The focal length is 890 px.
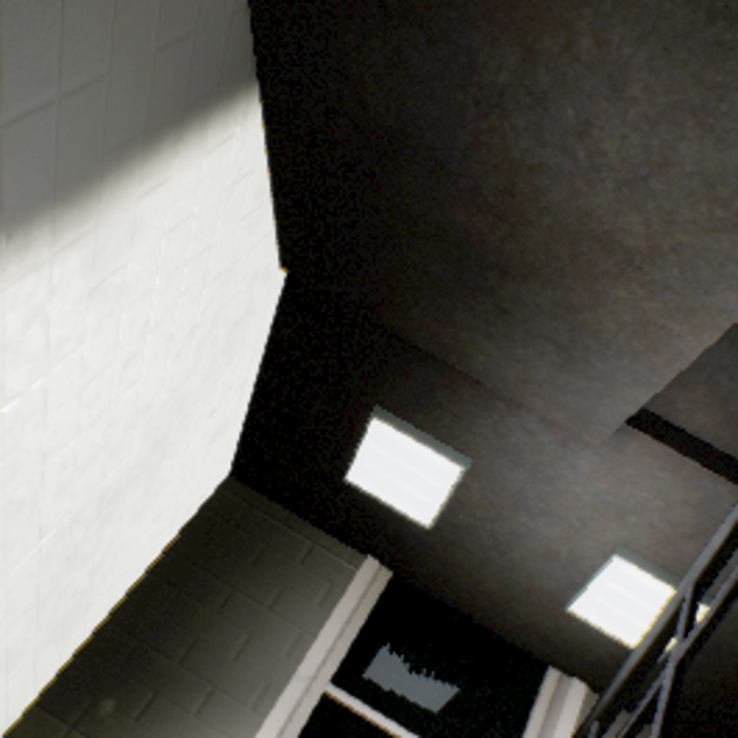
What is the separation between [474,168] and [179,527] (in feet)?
8.93

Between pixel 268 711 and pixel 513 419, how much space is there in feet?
5.68

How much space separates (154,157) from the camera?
2338 millimetres

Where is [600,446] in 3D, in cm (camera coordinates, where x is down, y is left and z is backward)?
(35, -96, -371)

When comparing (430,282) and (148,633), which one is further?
(148,633)

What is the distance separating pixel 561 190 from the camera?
2.34m

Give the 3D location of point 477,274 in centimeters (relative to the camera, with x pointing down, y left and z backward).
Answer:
(-29, -35, -294)

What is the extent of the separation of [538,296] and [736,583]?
1496 mm

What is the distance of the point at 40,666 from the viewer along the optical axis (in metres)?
3.53

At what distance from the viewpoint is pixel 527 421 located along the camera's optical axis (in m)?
3.80

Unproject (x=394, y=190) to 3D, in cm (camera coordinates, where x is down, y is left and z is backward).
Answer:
(-52, -8, -278)

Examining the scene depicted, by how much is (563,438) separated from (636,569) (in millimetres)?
715

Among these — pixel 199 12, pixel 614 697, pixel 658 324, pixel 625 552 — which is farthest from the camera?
pixel 625 552

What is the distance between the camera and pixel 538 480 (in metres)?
3.94

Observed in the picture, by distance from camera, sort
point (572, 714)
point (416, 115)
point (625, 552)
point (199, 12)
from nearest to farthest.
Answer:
point (199, 12) → point (416, 115) → point (625, 552) → point (572, 714)

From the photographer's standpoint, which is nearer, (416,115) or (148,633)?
(416,115)

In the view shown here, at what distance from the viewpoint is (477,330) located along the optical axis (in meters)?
3.28

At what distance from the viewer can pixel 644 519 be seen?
3.80 meters

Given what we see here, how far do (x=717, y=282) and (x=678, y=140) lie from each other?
1.57 feet

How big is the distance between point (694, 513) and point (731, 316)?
1.54m

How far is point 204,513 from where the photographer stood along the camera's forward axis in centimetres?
462

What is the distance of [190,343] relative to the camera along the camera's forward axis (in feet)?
10.7
